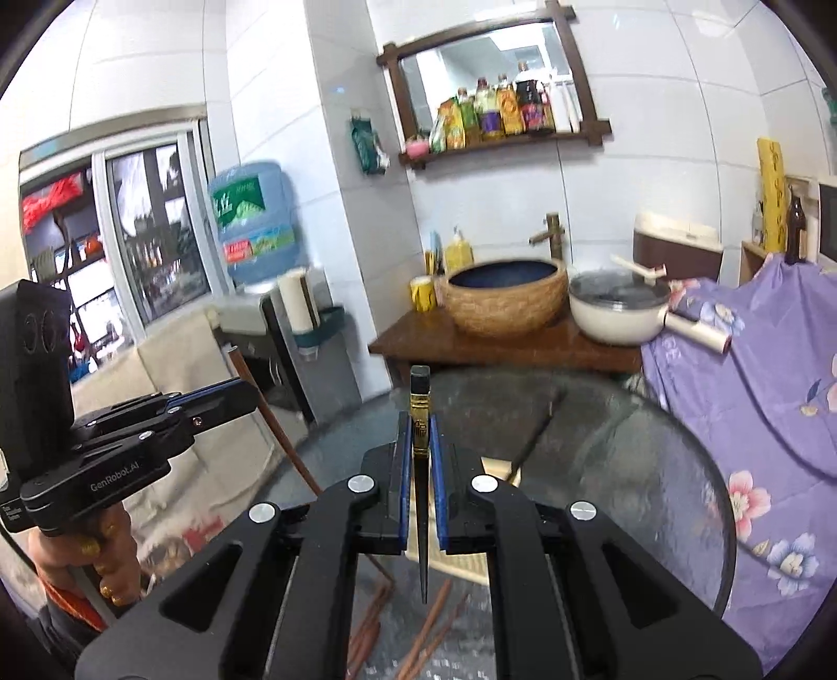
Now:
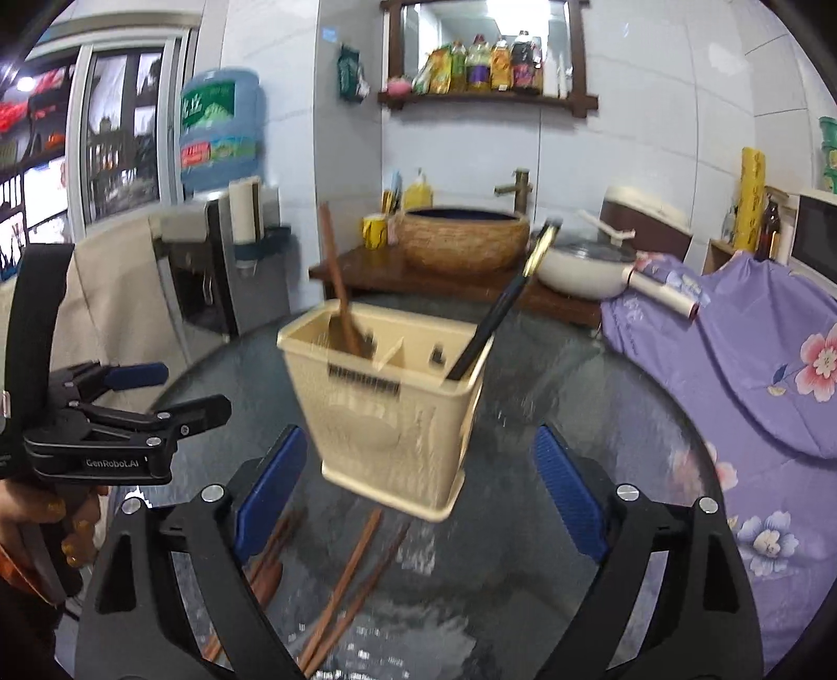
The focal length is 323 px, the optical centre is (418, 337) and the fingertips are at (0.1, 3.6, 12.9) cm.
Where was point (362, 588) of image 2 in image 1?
[439, 634]
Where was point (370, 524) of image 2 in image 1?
[442, 590]
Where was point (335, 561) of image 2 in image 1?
[418, 617]
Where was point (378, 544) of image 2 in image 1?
[450, 603]
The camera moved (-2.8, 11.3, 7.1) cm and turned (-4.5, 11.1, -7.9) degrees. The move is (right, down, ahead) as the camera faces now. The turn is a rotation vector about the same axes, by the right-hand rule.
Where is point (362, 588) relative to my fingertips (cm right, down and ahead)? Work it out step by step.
Match in image 1: (439, 634)
Lens distortion: too large to triangulate
Depth ≈ 19.3 cm
Right of the camera ≈ -4.4 cm
Down from the camera ≈ 19.7 cm
Offset = (right, down, depth) − fingertips = (-4.4, 19.7, 19.3) − (0.1, 3.6, 12.9) = (-4.5, 16.1, 6.4) cm
Would the fingertips close on that exact spot? no
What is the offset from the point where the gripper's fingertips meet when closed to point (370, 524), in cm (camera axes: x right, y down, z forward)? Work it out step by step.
Match in image 1: (442, 590)
Lens distortion: too large to triangulate
Depth ≈ 24.8 cm
Right of the camera ≈ -4.3 cm
Down from the camera ≈ 16.5 cm
Offset = (right, down, depth) − fingertips = (-4.3, 16.5, 24.8) − (0.1, 3.6, 12.9) = (-4.4, 12.9, 11.9) cm
Would the fingertips close on that exact spot? no
